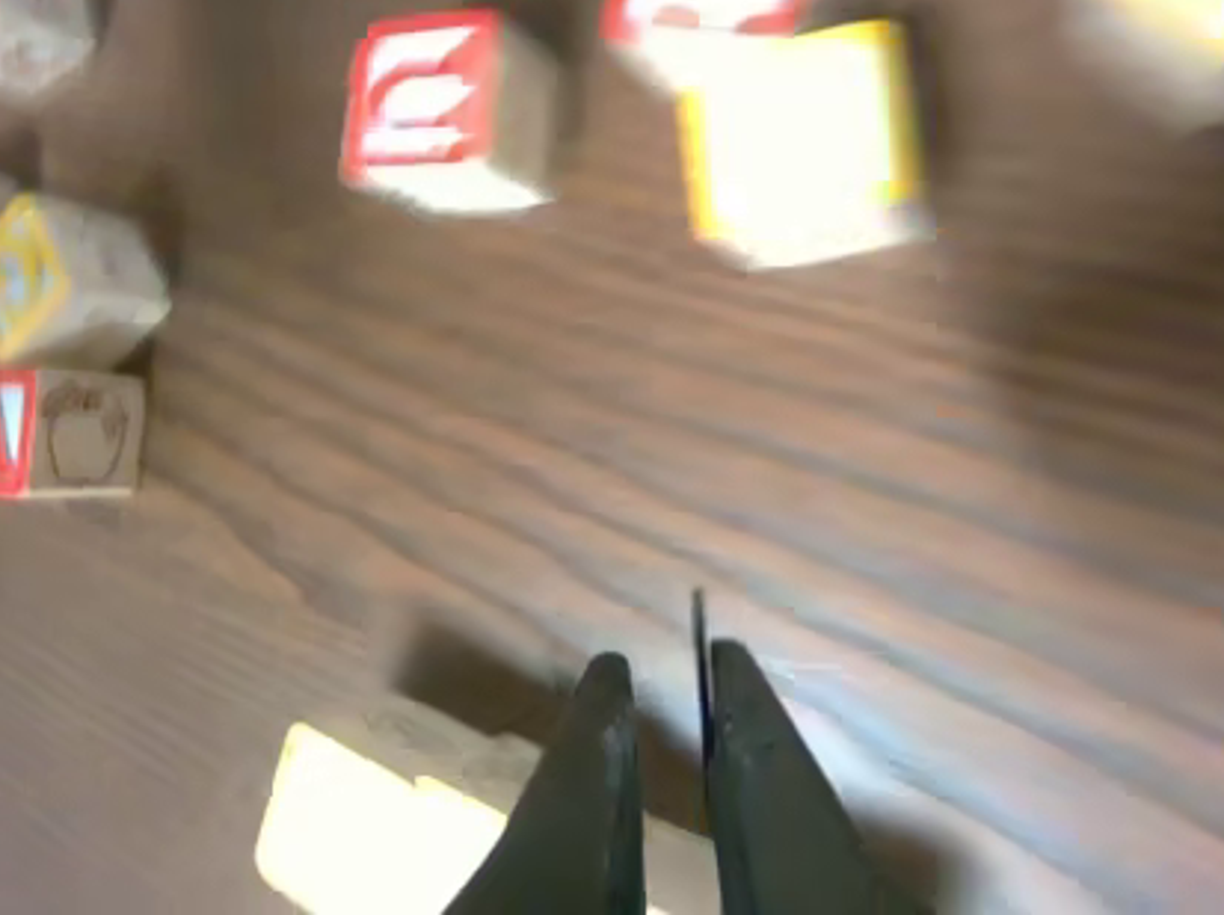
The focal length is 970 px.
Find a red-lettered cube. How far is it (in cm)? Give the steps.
Pixel: (451, 75)
Edges: (350, 102), (553, 118)
Size in the image = √((553 - 350)² + (118 - 102)²) = 204 px
Real size ≈ 4.1 cm
Depth = focal length · real size / size in the image = 970 · 4.1 / 204 = 19.5 cm
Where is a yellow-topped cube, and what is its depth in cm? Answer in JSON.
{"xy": [801, 119], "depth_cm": 15.4}
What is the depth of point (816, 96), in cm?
15.3
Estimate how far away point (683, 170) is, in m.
0.194
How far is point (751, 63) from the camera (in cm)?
15.8
